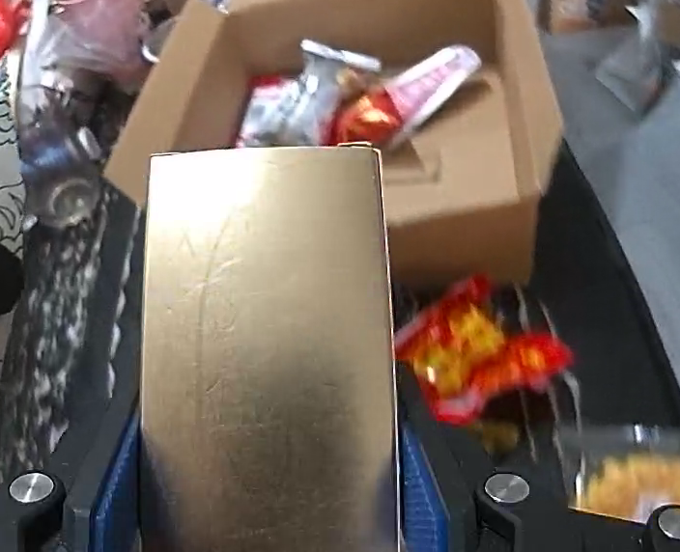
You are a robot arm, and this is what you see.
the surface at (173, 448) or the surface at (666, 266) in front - The surface at (173, 448).
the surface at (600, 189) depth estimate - 71.0 centimeters.
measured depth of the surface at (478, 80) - 48.2 centimeters.
